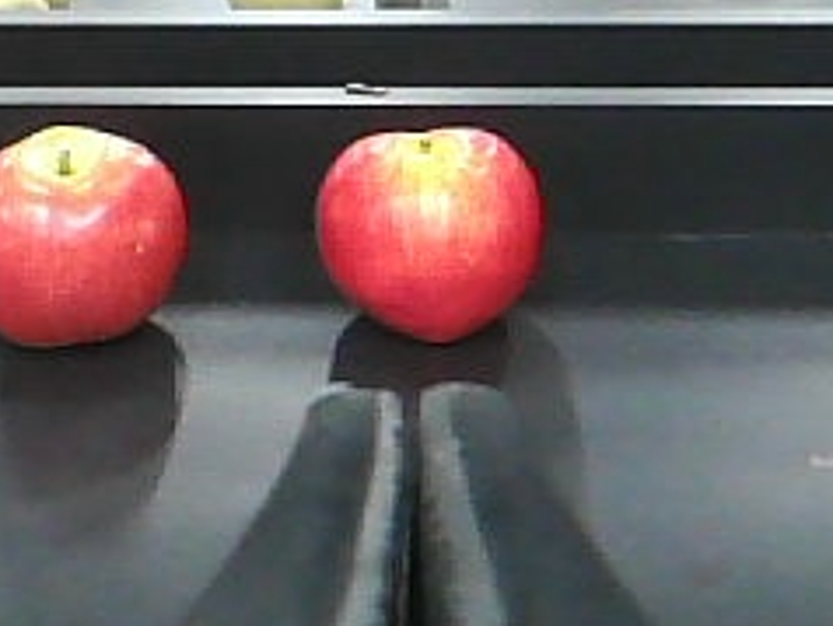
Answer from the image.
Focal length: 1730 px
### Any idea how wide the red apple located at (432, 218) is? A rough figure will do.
0.09 m

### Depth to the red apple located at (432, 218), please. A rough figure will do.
0.72 m

